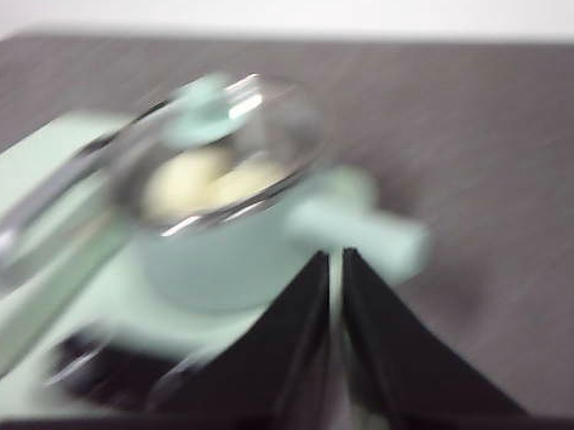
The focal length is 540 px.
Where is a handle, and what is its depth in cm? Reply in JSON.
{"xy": [391, 241], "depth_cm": 31.9}
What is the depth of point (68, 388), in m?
0.335
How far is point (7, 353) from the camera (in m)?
0.351
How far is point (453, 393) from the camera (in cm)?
7.0
